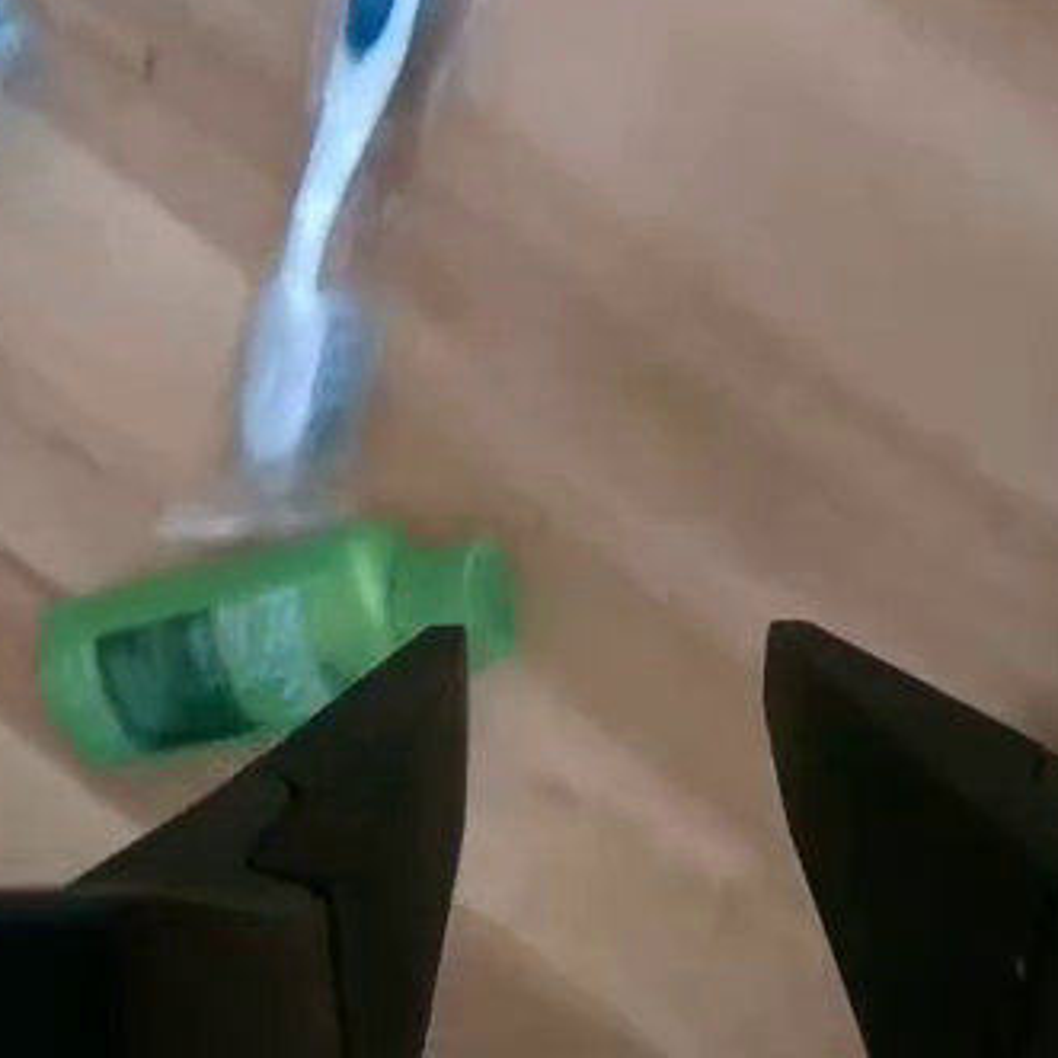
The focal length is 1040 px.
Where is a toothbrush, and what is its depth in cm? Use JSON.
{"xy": [311, 343], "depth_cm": 18.2}
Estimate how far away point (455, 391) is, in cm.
19.1
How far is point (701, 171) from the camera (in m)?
0.169
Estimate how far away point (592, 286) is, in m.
0.179
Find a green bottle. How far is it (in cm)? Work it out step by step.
Position in the image: (199, 656)
Opposite edges: (49, 699), (509, 576)
Apparent span = √((509 − 49)² + (699 − 576)²) = 476 px
Actual span ≈ 9.7 cm
Distance = focal length × actual span / apparent span = 1040 × 9.7 / 476 = 21.2 cm
